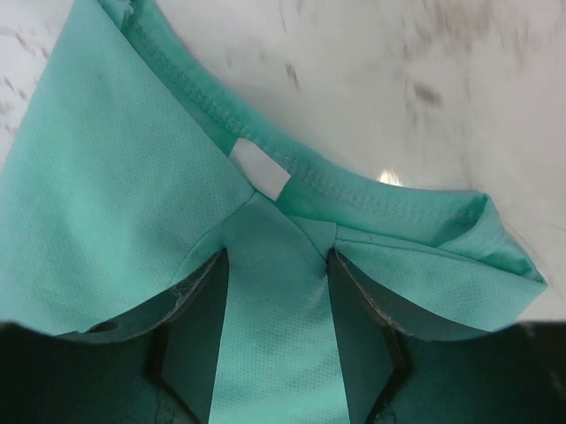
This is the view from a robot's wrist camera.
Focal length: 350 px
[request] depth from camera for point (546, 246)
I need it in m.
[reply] 0.143 m
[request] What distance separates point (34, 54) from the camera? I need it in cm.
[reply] 15.3 cm
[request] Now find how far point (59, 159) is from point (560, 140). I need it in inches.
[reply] 8.3 in
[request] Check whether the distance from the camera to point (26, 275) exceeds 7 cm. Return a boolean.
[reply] True
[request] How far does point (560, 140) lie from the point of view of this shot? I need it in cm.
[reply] 13.7 cm
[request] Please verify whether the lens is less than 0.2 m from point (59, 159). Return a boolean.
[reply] True
